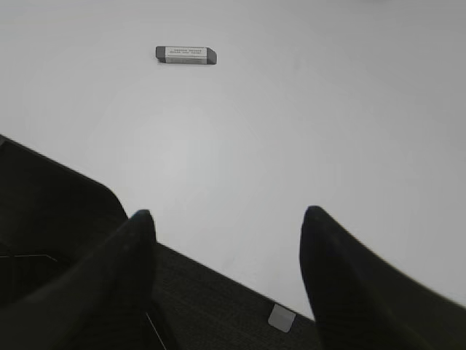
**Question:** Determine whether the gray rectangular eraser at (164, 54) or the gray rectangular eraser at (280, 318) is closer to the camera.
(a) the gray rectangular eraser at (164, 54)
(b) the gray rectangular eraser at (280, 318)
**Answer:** a

